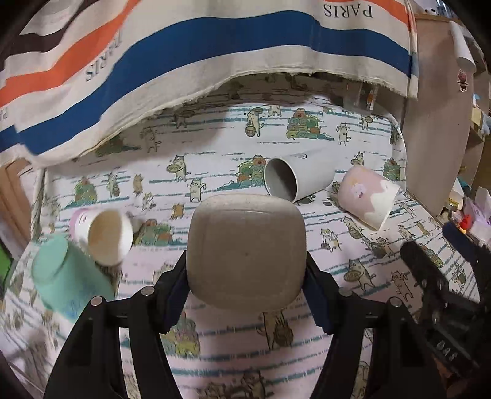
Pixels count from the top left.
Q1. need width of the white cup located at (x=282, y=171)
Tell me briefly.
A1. That'd be about 7.0 cm.

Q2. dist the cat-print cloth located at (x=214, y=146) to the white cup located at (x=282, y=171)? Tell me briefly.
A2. Estimated: 13.3 cm.

